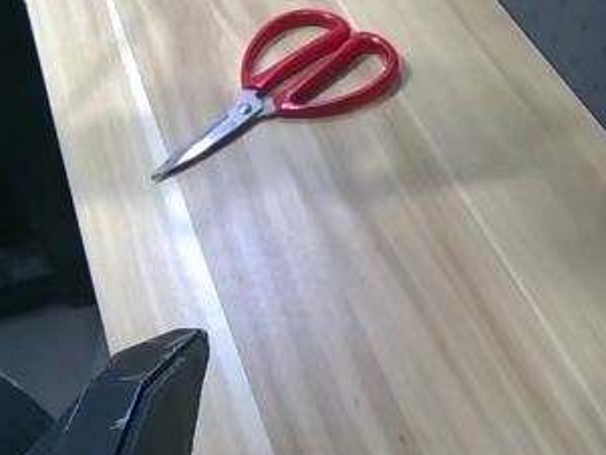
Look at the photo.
[request] Depth to the spot at pixel 385,91, please. Report lengths in metres. Just the number.
[reply] 0.479
[request] For this image, determine the depth of the spot at pixel 423,127. Report lengths in metres. Just the number.
[reply] 0.458
[request] Could you estimate how far the spot at pixel 1,57 is from the camera (metres)? Just the number.
[reply] 0.831
[request] Where along the depth axis is the spot at pixel 377,41, counting from the camera (metres)? Just the number.
[reply] 0.497
[request] Estimate depth: the spot at pixel 460,154. Report lengths in metres. Just the number.
[reply] 0.443
[request] From the spot at pixel 5,311, how far is the spot at pixel 1,57 (metres)? Just the number.
[reply] 0.396
[request] In this image, which is closer: the spot at pixel 375,252 or the spot at pixel 5,311?
[reply] spot at pixel 375,252
